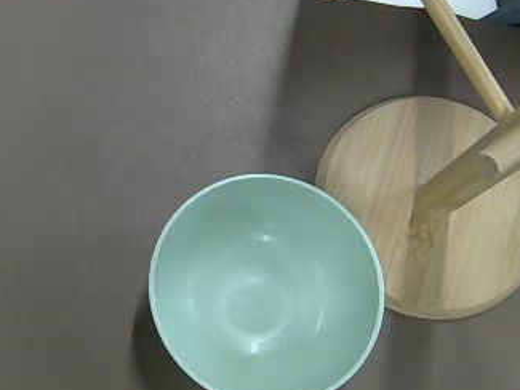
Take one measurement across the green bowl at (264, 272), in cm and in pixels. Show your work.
Actual size ≈ 13.4 cm
Edge pixels: (149, 290), (383, 290)
Size in the image = 383 − 149 = 234 px
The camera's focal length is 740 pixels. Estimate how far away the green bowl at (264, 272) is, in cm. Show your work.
Depth = focal length × actual size / size in the image = 740 × 13.4 / 234 = 42.4 cm
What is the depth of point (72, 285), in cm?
47.8
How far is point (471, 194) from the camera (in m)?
0.421
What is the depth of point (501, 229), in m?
0.480
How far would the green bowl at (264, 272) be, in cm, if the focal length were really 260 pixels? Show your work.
Depth = focal length × actual size / size in the image = 260 × 13.4 / 234 = 14.9 cm
